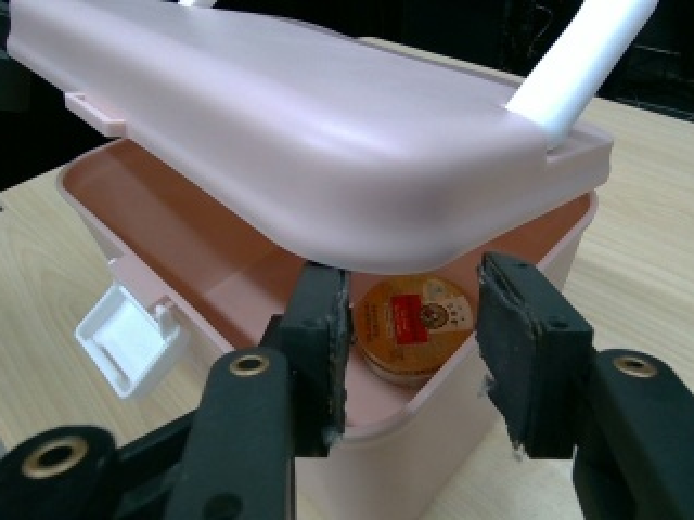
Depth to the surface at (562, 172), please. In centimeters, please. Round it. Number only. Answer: 12
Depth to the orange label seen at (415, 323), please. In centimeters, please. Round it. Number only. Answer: 27
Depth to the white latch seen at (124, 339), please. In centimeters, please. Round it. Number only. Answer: 19
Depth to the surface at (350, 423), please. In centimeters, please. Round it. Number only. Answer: 26
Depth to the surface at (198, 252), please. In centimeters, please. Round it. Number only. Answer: 32
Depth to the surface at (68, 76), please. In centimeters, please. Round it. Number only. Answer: 17
